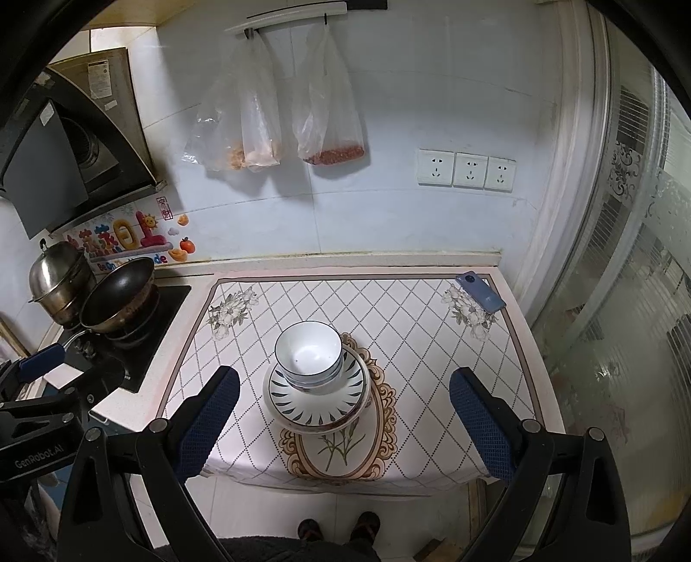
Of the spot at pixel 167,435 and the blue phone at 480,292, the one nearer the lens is the spot at pixel 167,435.
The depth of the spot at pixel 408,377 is 0.503 meters.
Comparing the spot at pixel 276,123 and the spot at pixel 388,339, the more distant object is the spot at pixel 388,339.
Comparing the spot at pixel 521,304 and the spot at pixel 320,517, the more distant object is the spot at pixel 320,517.
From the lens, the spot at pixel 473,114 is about 0.444 meters away.
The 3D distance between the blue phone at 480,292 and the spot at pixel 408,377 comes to 0.323 meters.
